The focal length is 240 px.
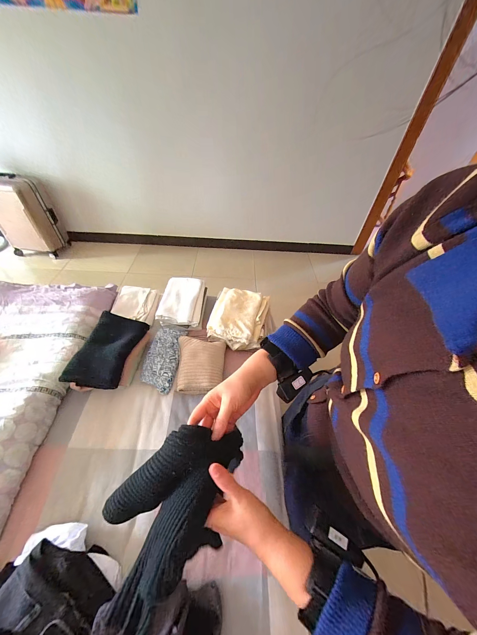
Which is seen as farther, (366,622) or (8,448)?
(8,448)

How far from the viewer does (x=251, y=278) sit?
2.112 metres

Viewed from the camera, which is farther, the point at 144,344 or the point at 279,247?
the point at 279,247

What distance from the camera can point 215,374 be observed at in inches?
35.28

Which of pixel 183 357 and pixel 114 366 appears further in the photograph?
pixel 183 357

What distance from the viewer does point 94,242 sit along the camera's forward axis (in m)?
2.169

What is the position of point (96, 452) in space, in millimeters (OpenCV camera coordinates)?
(-447, 425, 748)

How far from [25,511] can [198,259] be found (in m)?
1.803

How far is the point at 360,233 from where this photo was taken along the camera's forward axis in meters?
2.231

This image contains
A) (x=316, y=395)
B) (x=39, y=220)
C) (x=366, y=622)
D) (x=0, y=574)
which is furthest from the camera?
(x=39, y=220)

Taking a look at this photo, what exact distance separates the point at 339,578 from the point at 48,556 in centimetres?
66.1

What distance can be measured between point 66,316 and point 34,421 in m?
0.401

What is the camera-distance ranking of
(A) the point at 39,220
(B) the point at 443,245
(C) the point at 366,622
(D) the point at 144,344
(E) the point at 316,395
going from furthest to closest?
(A) the point at 39,220
(D) the point at 144,344
(E) the point at 316,395
(C) the point at 366,622
(B) the point at 443,245

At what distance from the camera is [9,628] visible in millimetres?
462

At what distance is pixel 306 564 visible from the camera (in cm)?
28.1

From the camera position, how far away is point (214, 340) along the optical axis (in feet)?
3.317

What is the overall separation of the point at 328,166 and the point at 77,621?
2030 millimetres

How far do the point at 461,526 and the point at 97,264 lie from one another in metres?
2.443

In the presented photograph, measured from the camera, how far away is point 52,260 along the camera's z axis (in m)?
2.004

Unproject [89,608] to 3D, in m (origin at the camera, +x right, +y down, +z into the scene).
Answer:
(-0.321, 0.625, 0.512)

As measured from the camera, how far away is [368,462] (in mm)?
235

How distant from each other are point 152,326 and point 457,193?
1.045m

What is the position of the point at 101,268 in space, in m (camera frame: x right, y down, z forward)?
(-1.215, -0.436, 2.107)
